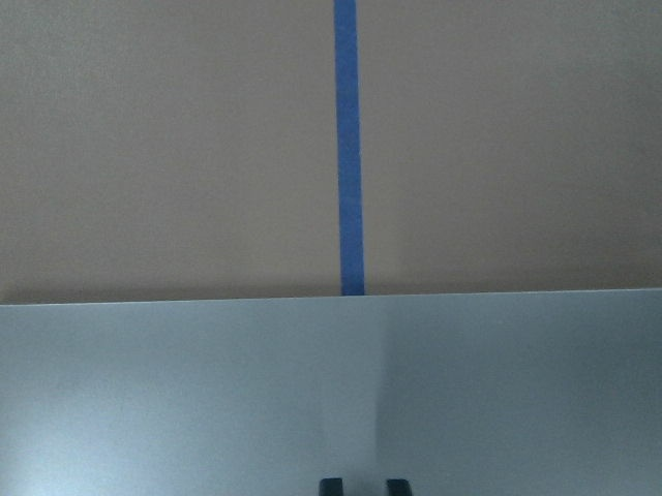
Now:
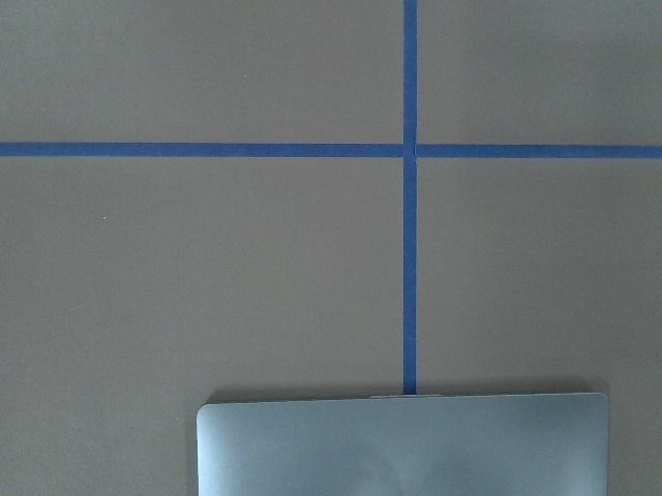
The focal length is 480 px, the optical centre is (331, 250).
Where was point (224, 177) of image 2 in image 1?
out of view
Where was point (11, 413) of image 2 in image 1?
out of view
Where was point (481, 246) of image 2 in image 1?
[470, 49]
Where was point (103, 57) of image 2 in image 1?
out of view
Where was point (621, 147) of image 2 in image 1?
out of view
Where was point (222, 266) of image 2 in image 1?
[39, 87]
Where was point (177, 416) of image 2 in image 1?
out of view
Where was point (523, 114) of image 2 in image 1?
out of view
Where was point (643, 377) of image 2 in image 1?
out of view
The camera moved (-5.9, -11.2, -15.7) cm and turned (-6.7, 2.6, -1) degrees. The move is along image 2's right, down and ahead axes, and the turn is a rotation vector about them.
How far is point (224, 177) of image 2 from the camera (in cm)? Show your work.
Same point in image 1: out of view, so can't triangulate
Estimated depth ~ 35.2 cm
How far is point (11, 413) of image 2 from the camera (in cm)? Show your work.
Same point in image 1: out of view, so can't triangulate
Estimated depth ~ 35.3 cm
